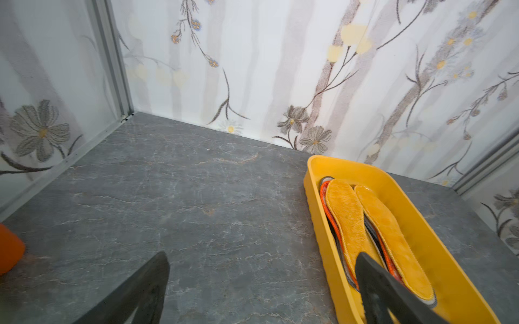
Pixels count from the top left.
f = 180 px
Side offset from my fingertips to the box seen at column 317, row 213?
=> 100 mm right
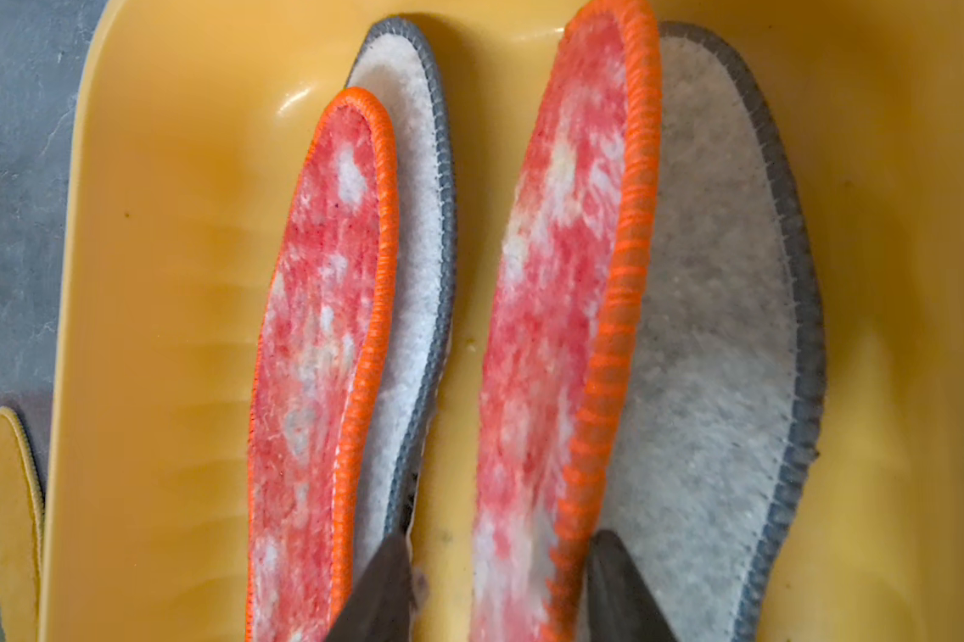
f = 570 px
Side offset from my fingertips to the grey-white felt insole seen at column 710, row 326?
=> 49 mm right
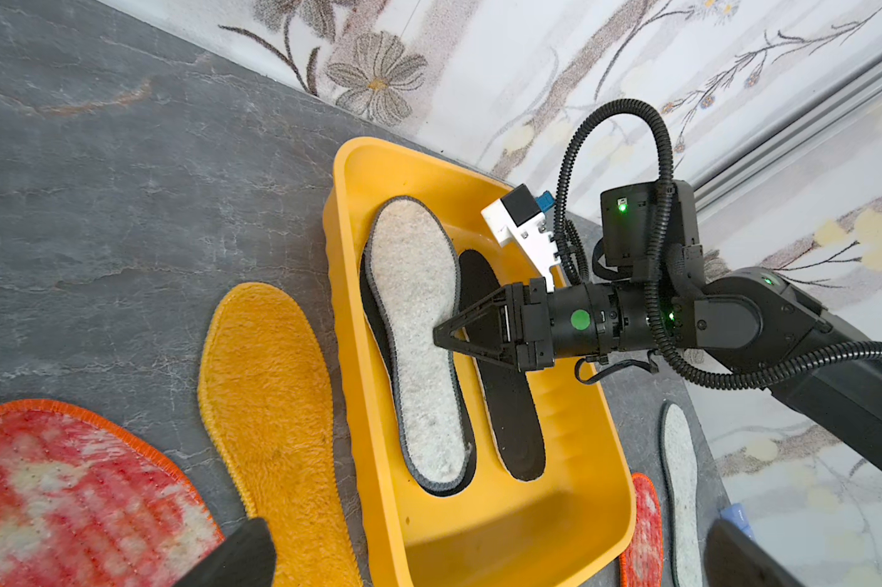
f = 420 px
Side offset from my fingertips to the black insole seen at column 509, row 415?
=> 16 mm right
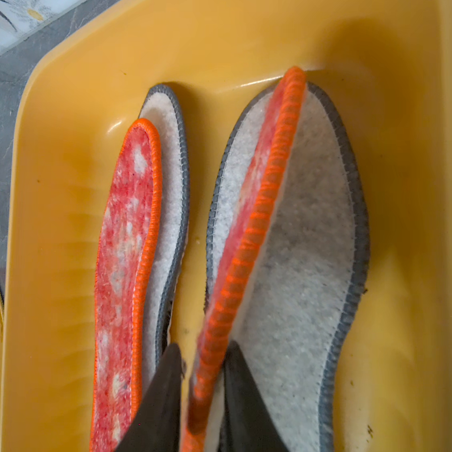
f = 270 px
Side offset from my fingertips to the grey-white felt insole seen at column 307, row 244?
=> 50 mm right
